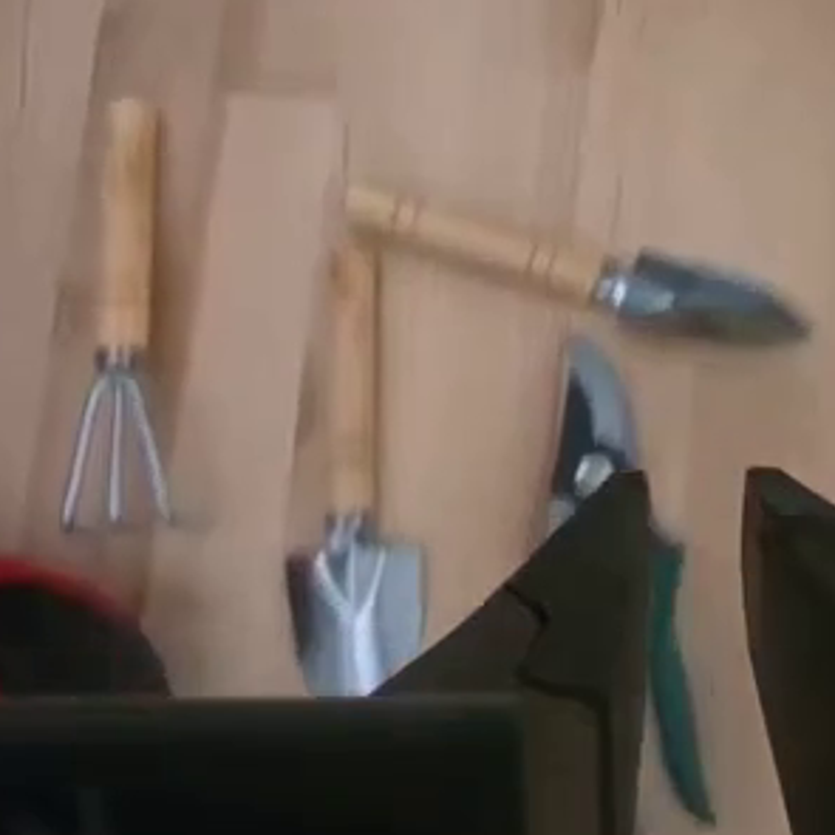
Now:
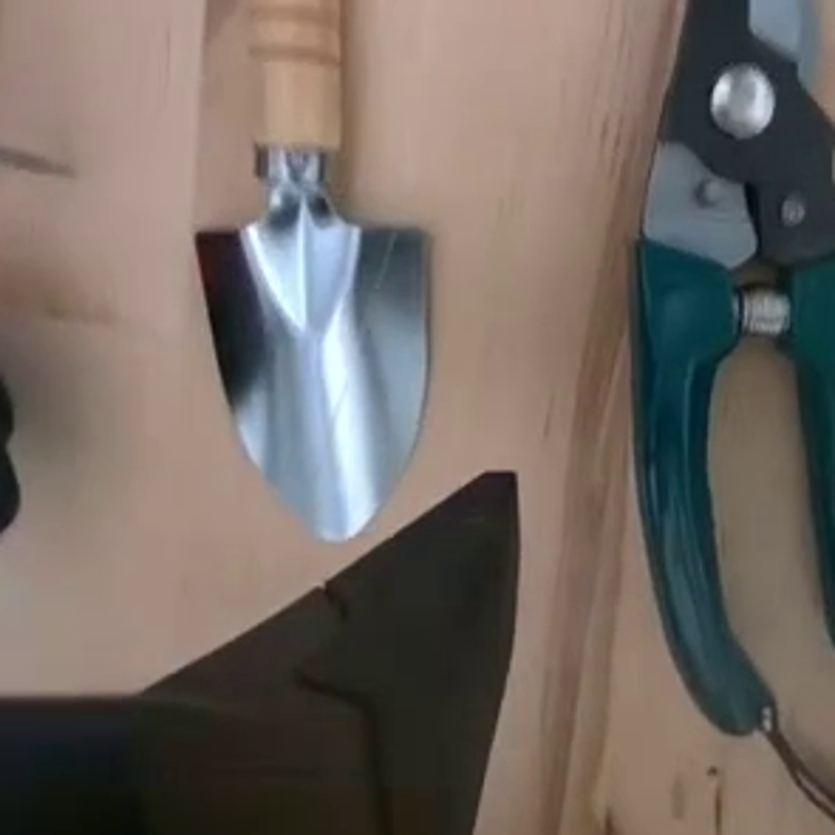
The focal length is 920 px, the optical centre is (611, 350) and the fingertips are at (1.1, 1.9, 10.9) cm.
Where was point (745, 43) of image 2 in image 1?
[592, 446]
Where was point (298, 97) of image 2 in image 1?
[352, 482]
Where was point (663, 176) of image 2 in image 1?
[553, 517]
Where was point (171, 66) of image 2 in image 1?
[275, 464]
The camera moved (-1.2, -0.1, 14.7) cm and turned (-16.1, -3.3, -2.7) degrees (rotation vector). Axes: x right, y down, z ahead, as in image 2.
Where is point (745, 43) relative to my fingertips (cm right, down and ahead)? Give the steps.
Match in image 1: (592, 446)
Lens distortion: small
With the camera's turn undone = (592, 446) rotated by (16.1, 3.3, 2.7) degrees = (647, 186)
Shift in y = 186 - 43 = 143 px
Pixels from centre = 186 - 350 = -164 px
Depth = (focal length * move down - pixels from centre * move ahead) / shift = (920 * (-0.1) - (-164) * 14.7) / 143 = (-92 - (-2410.8)) / 143 = 2318.8 / 143 = 16.2 cm
Right of the camera = (x - centre x) * depth / focal length = (745 - 611) * 16.2 / 920 = 2.4 cm
Down from the camera = (y - centre y) * depth / focal length = (43 - 350) * 16.2 / 920 = -5.4 cm
Offset = (right, down, depth) - fingertips = (2.4, -5.4, 16.2) - (1.1, 1.9, 10.9) = (1.3, -7.3, 5.3) cm
Would the fingertips close on that exact spot? no
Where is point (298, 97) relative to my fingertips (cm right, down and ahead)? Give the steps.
Match in image 1: (352, 482)
Lens distortion: small
With the camera's turn undone = (352, 482) rotated by (16.1, 3.3, 2.7) degrees = (409, 211)
Shift in y = 211 - 97 = 114 px
Pixels from centre = 211 - 350 = -139 px
Depth = (focal length * move down - pixels from centre * move ahead) / shift = (920 * (-0.1) - (-139) * 14.7) / 114 = (-92 - (-2043.3)) / 114 = 1951.3 / 114 = 17.1 cm
Right of the camera = (x - centre x) * depth / focal length = (298 - 611) * 17.1 / 920 = -5.8 cm
Down from the camera = (y - centre y) * depth / focal length = (97 - 350) * 17.1 / 920 = -4.7 cm
Offset = (right, down, depth) - fingertips = (-5.8, -4.7, 17.1) - (1.1, 1.9, 10.9) = (-6.9, -6.6, 6.2) cm
Would the fingertips close on that exact spot? no
